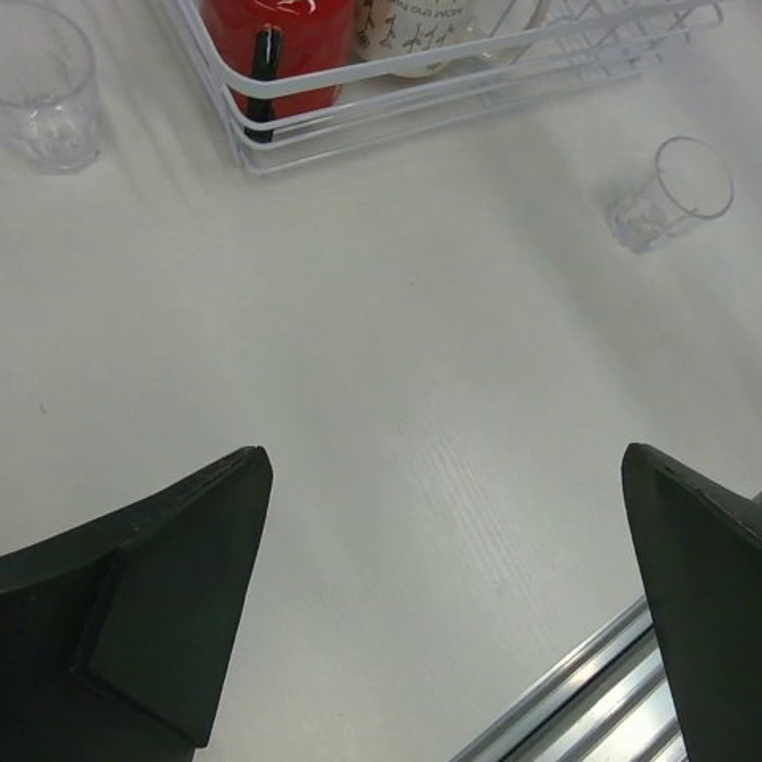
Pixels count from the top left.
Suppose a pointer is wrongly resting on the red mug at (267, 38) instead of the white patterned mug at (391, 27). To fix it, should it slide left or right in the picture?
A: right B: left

A

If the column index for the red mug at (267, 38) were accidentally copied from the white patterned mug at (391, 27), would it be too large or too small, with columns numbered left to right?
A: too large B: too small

A

